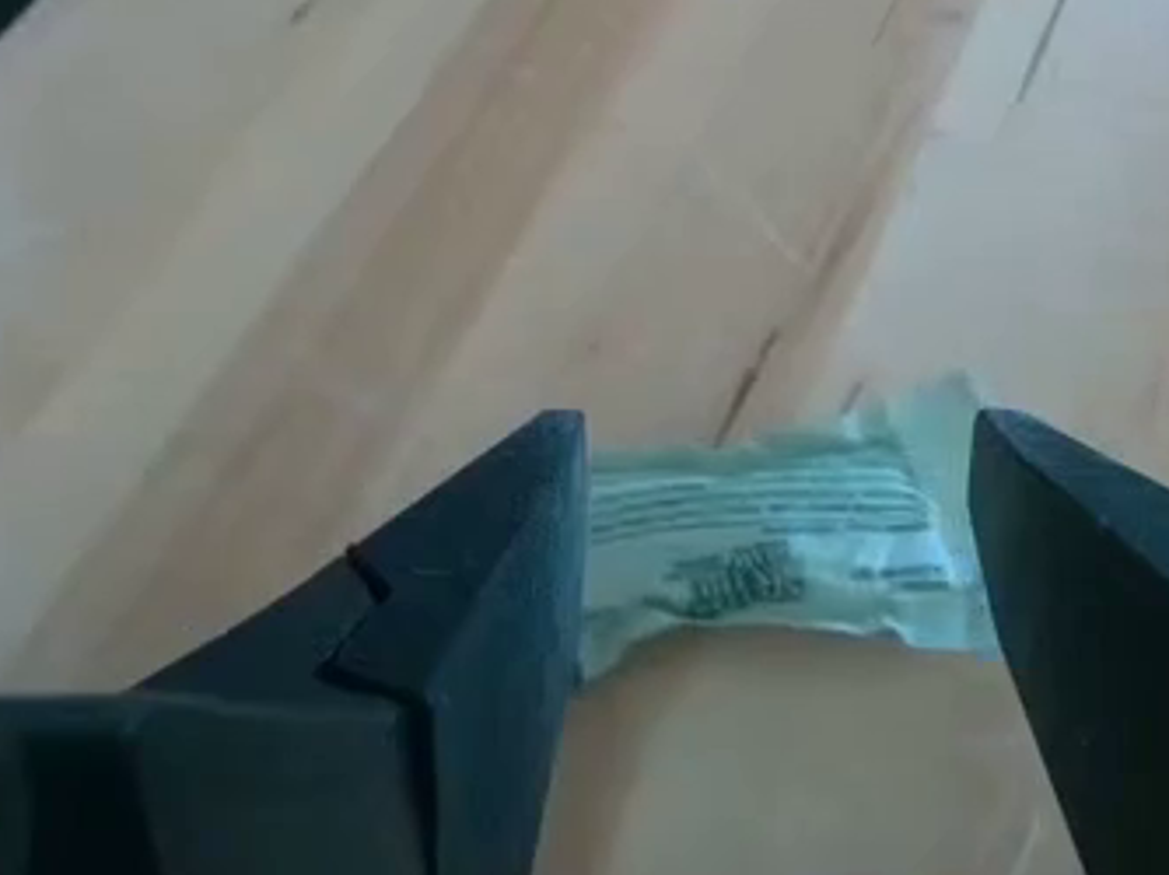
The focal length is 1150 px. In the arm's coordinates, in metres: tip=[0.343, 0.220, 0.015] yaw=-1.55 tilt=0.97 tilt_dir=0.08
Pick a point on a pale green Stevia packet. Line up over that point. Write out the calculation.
Pale green Stevia packet: pixel (792, 530)
Where the gripper would land: (807, 528)
Gap right in the image ≈ -0.001 m
Gap up in the image ≈ 0.000 m
Image right, in the arm's axes = (cos(yaw), sin(yaw)) = (cos(-1.55), sin(-1.55)) = (0.021, -1.000)
Image up, in the arm's axes = (-sin(yaw), cos(yaw)) = (1.000, 0.021)
Move = gap right × image right + gap up × image up = -0.001 × (0.021, -1.000) + 0.000 × (1.000, 0.021) = (0.000, 0.001) m
Goal = tip + move = (0.343, 0.220) + (0.000, 0.001) = (0.343, 0.221) m
Length of the move = √(0.000² + 0.001²) = 0.001 m
Lined up to begin with (within 0.02 m)? 0.001 < 0.02, so yes
